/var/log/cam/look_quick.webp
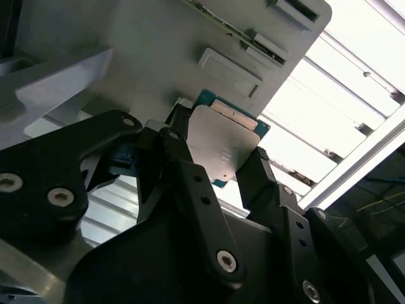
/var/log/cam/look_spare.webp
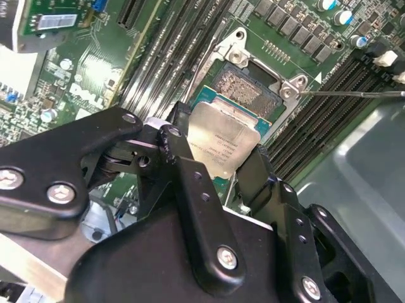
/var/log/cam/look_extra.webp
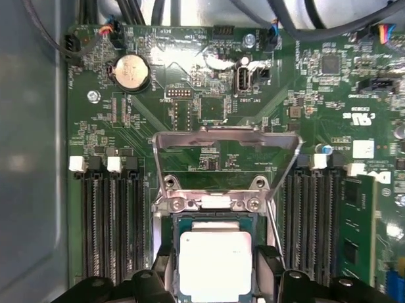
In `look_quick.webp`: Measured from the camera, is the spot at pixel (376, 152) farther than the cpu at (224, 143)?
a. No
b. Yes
b

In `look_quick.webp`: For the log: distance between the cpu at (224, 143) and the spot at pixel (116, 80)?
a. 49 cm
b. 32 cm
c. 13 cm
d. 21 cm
c

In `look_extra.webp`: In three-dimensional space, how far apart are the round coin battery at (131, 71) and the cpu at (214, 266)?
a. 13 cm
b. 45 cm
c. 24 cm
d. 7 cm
a

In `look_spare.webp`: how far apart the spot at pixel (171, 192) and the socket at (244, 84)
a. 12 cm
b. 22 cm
a

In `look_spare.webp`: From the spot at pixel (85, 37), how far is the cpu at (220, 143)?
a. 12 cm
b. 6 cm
a

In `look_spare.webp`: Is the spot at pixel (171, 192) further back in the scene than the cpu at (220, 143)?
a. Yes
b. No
b

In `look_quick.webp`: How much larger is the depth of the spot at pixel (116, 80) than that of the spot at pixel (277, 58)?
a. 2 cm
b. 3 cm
b

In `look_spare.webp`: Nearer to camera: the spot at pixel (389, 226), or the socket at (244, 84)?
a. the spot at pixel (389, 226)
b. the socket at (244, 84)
a

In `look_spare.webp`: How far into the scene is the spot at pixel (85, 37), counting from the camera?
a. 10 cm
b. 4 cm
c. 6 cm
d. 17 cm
d

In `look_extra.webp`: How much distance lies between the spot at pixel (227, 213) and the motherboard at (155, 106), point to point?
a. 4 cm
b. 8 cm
b

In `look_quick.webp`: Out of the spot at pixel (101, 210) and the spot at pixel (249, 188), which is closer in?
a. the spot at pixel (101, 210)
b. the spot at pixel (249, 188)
b

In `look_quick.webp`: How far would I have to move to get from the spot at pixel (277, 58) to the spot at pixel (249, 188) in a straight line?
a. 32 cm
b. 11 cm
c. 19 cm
b

